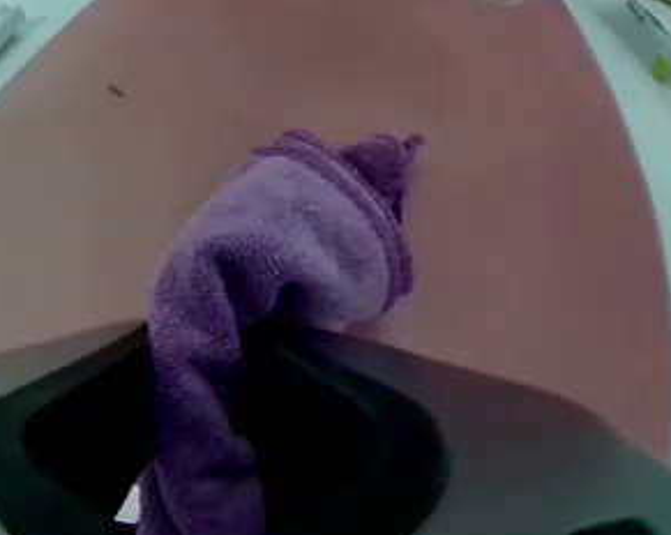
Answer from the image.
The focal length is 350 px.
Q1. Seen from the camera, which is farther off, the spot at 79,35 or the spot at 439,326? Use a full sentence.
A1. Seen from the camera, of the spot at 79,35 and the spot at 439,326 the further one is the spot at 79,35.

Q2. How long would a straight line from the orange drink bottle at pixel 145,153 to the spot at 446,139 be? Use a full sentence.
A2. There isn't an orange drink bottle in this view.

